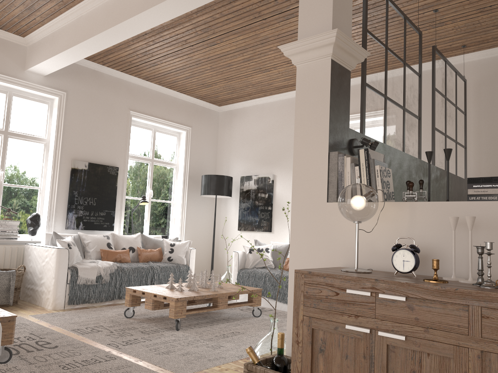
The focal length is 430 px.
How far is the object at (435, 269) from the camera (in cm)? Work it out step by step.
Edges: (423, 281), (447, 281)
Real size ≈ 9.2 cm
Apparent size = 447 - 423 = 24 px
Distance = focal length * real size / apparent size = 430 * 9.2 / 24 = 164.8 cm
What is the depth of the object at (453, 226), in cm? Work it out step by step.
Edges: (458, 216), (452, 280)
Real size ≈ 26.3 cm
Apparent size = sqrt((458 - 452)^2 + (280 - 216)^2) = 64 px
Distance = focal length * real size / apparent size = 430 * 26.3 / 64 = 176.7 cm
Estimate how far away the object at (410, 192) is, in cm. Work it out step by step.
Edges: (409, 180), (409, 200)
Real size ≈ 9.7 cm
Apparent size = 200 - 180 = 20 px
Distance = focal length * real size / apparent size = 430 * 9.7 / 20 = 208.6 cm
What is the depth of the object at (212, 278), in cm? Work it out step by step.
Edges: (212, 270), (215, 285)
Real size ≈ 16.9 cm
Apparent size = sqrt((215 - 212)^2 + (285 - 270)^2) = 15 px
Distance = focal length * real size / apparent size = 430 * 16.9 / 15 = 484.5 cm
